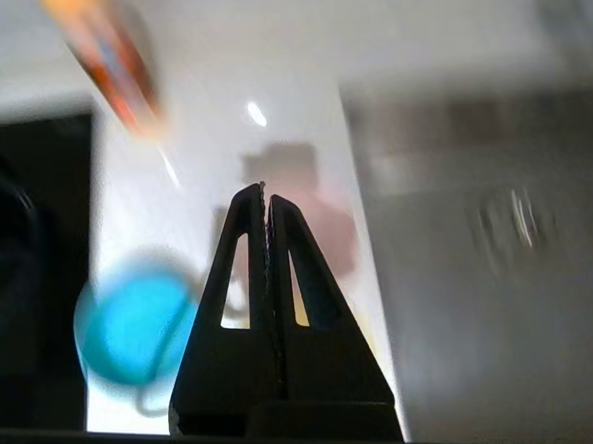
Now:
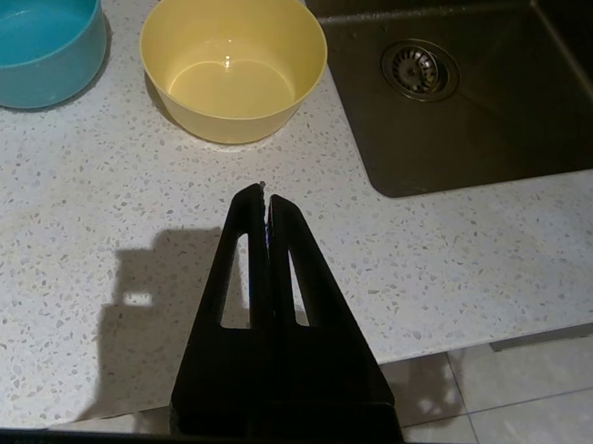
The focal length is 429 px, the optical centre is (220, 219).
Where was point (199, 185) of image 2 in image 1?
out of view
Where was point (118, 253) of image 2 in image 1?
out of view
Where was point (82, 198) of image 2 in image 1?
out of view
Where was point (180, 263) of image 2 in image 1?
out of view
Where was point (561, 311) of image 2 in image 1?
out of view
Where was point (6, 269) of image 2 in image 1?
out of view
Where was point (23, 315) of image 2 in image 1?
out of view
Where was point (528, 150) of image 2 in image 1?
out of view
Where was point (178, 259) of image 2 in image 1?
out of view
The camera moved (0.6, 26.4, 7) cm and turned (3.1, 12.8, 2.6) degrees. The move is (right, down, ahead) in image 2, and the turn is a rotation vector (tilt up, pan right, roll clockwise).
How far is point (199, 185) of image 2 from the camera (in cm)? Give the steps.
Same point in image 1: out of view, so can't triangulate
Depth ≈ 29.4 cm
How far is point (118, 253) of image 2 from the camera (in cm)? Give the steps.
Same point in image 1: out of view, so can't triangulate
Depth ≈ 27.3 cm
